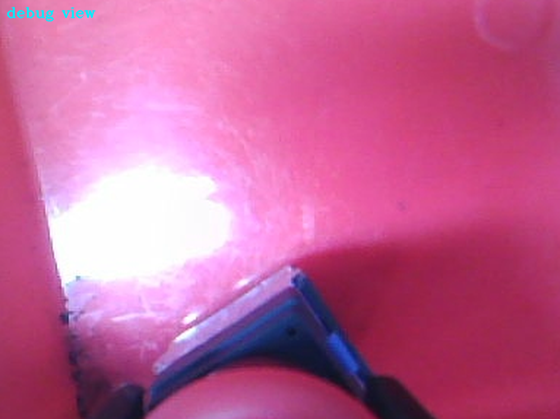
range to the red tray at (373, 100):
16.6 centimetres
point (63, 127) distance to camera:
16.6 centimetres
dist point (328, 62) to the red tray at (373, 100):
1.3 centimetres
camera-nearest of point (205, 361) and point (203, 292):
point (205, 361)
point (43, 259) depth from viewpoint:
16.5 centimetres
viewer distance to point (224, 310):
15.9 centimetres
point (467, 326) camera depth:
16.9 centimetres
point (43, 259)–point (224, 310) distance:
4.5 centimetres
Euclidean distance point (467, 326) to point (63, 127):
10.4 centimetres
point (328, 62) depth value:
16.6 centimetres
